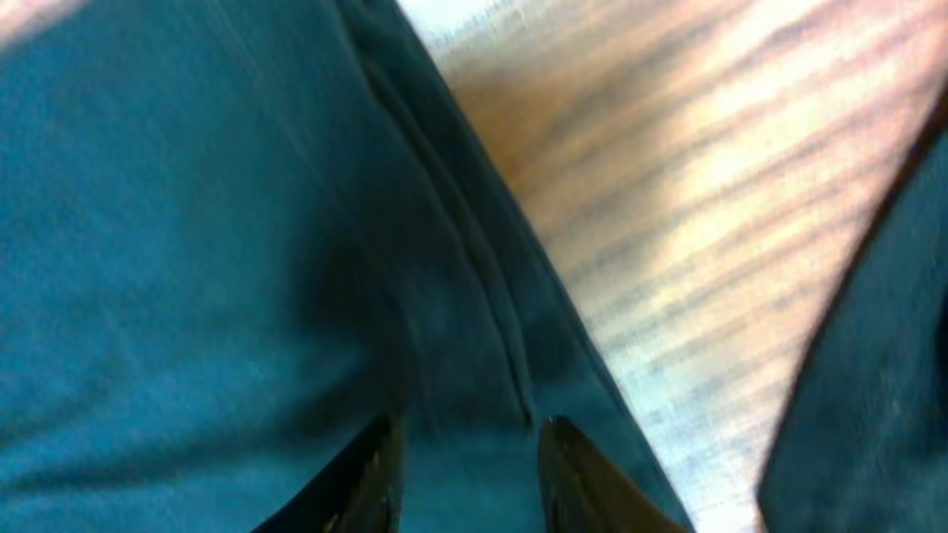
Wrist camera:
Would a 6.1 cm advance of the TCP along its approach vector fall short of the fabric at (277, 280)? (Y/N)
N
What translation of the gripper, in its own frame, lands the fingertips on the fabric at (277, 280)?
left 1.7 in / up 0.9 in / forward 1.0 in
